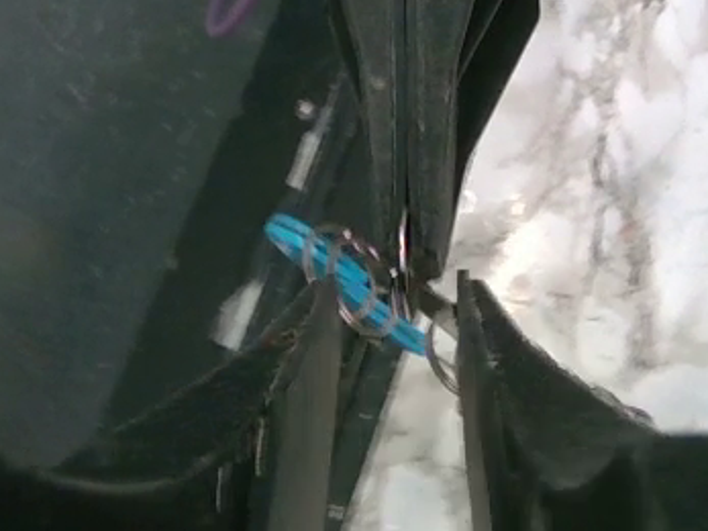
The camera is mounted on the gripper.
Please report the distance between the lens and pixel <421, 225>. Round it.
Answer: 15 centimeters
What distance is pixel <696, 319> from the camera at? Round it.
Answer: 37 centimeters
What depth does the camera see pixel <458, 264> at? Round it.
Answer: 42 centimeters
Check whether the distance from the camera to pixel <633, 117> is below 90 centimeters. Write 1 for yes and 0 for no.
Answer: 1
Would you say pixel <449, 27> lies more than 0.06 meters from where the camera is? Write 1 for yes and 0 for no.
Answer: 1
